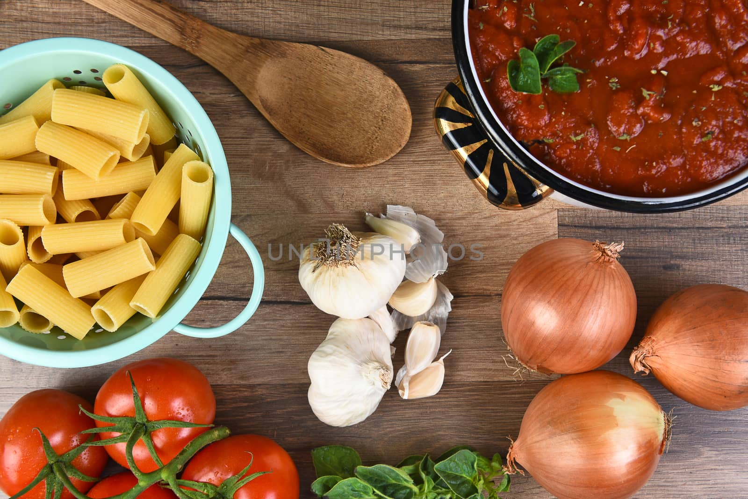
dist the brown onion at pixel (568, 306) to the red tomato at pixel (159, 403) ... 0.237 metres
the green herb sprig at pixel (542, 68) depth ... 0.334 metres
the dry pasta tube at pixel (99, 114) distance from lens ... 0.370 metres
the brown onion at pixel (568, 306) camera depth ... 0.404 metres
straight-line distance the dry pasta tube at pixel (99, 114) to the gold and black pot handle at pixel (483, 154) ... 0.207 metres
